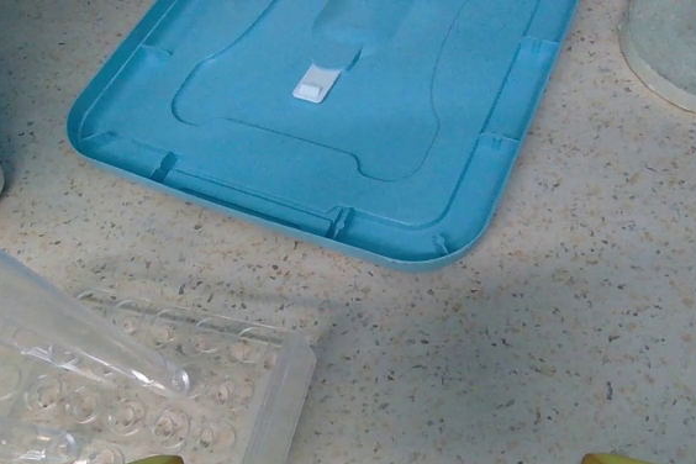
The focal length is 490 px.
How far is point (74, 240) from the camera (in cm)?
25.7
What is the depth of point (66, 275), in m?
0.248
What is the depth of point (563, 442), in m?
0.196
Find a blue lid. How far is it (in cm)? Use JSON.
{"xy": [336, 112], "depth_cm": 26.8}
